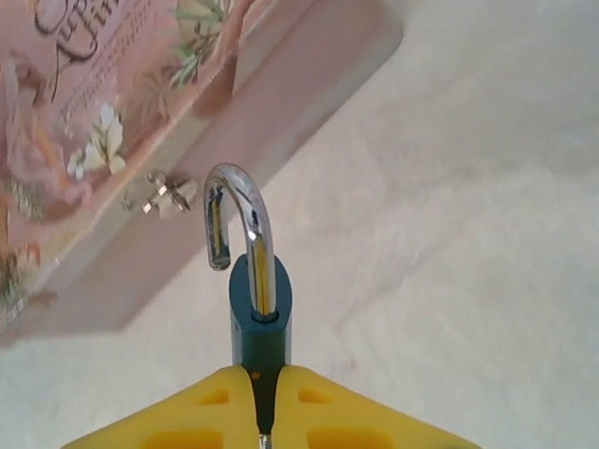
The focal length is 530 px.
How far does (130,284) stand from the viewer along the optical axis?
26.7cm

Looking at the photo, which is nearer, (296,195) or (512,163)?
(512,163)

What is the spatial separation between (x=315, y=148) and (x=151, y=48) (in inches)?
3.75

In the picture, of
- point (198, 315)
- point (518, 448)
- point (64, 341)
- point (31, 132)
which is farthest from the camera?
point (64, 341)

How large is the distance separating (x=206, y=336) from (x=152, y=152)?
4.75 inches

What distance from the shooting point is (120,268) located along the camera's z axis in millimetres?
249

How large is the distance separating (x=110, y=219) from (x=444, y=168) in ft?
0.472

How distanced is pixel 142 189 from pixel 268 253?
134mm

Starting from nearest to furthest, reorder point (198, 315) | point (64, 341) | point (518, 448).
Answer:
point (518, 448) → point (198, 315) → point (64, 341)

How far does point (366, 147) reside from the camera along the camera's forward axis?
0.249 meters

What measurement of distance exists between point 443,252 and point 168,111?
0.127 metres

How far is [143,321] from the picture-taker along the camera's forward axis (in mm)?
301

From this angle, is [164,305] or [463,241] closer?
[463,241]

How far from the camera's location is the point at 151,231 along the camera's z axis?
238 mm

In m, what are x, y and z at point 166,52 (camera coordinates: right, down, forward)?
(-0.052, -0.067, 0.197)

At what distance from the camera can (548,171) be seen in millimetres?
212

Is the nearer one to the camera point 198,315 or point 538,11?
point 538,11

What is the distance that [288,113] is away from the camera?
0.233 m

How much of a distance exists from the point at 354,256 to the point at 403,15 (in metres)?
0.116

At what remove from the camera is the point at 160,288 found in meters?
0.295

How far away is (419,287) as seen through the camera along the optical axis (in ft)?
0.757

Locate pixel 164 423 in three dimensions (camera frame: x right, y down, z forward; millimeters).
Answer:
(-19, 28, 72)

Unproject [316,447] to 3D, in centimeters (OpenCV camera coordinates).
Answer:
(0.2, 3.0, 7.2)
